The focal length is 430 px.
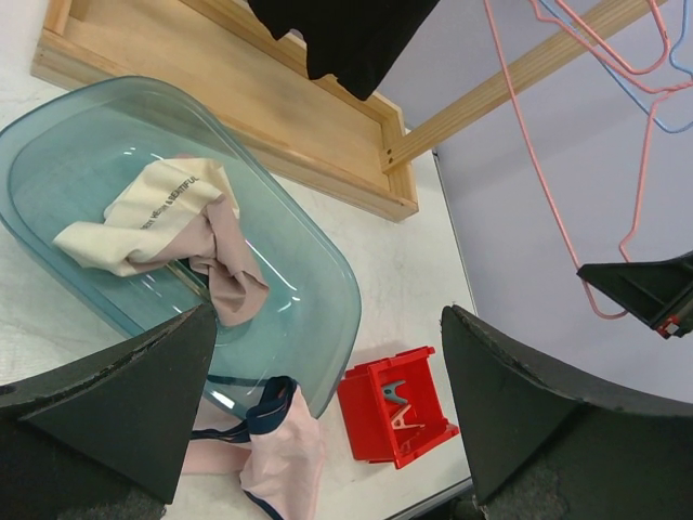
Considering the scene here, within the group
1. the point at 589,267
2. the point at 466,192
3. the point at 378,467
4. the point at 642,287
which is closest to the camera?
the point at 642,287

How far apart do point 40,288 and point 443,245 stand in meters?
0.70

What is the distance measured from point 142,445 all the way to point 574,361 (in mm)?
865

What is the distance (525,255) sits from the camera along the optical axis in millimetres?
884

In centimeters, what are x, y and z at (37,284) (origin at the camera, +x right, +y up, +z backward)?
(-26.6, -1.7, -36.5)

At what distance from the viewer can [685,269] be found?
38.5 centimetres

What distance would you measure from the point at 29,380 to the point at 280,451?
32.9 cm

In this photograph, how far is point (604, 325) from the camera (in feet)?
2.53

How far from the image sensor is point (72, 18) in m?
0.46

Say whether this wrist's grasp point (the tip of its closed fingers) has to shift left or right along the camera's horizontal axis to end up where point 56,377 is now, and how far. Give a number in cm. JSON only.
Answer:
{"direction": "left", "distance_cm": 5.2}

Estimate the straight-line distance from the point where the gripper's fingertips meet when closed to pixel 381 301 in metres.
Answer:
0.54

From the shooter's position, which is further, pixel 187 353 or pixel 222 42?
pixel 222 42

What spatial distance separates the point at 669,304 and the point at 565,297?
45.4 centimetres

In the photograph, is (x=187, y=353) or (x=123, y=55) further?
(x=123, y=55)

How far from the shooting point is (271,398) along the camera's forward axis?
35.8 centimetres

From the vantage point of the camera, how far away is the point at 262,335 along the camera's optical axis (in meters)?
0.51

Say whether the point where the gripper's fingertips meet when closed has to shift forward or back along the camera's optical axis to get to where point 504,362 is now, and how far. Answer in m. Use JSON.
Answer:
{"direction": "back", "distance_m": 0.056}

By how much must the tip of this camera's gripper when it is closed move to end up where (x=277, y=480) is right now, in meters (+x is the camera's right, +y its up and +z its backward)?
(-0.058, -0.185, -0.248)

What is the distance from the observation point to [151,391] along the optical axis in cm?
10.0

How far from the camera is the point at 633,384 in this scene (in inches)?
28.76

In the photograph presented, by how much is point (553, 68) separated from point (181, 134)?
1.667 ft

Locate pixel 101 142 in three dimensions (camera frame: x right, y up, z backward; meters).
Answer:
(-0.252, 0.127, -0.437)

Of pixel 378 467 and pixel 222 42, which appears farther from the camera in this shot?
pixel 222 42

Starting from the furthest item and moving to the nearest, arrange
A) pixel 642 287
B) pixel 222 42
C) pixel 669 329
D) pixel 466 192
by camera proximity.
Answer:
pixel 466 192 → pixel 222 42 → pixel 642 287 → pixel 669 329

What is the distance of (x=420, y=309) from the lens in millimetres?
750

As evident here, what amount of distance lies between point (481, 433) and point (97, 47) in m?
0.56

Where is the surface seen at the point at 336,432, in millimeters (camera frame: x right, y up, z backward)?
(-10, -211, -534)
